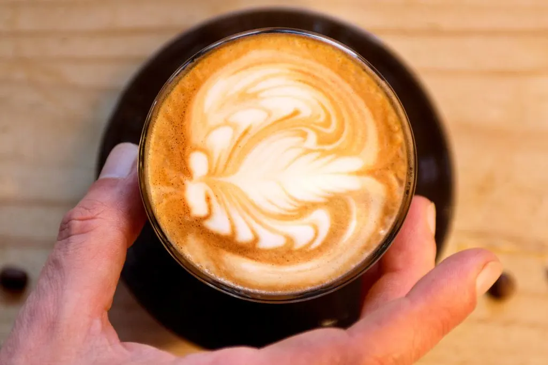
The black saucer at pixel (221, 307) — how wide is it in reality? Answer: approx. 139 mm
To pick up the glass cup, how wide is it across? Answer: approx. 90 mm
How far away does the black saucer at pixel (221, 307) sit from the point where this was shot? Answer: approx. 247 mm
